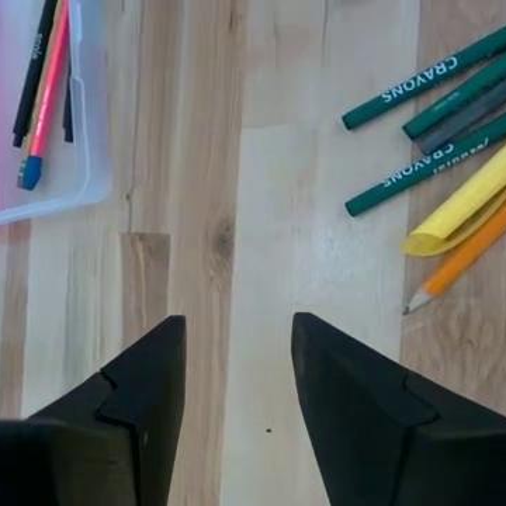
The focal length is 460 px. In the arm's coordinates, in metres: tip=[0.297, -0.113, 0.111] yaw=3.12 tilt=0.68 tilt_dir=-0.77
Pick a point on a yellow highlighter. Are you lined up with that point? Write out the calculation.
Yellow highlighter: at (495, 182)
Going straight down, the gripper lands at: (355, 318)
Error right in the picture ~ 0.059 m
Error up in the picture ~ 0.056 m
Picture right, in the arm's axes = (cos(yaw), sin(yaw)) = (cos(3.12), sin(3.12)) = (-1.000, 0.022)
Picture up, in the arm's axes = (-sin(yaw), cos(yaw)) = (-0.022, -1.000)
Move = error right * picture right + error up * picture up = 0.059 * (-1.000, 0.022) + 0.056 * (-0.022, -1.000) = (-0.060, -0.055) m
Goal = tip + move = (0.297, -0.113) + (-0.060, -0.055) = (0.237, -0.168) m
Length of the move = sqrt((-0.060)**2 + (-0.055)**2) = 0.081 m
Lined up (within 0.02 m)? 0.081 >= 0.02, so no
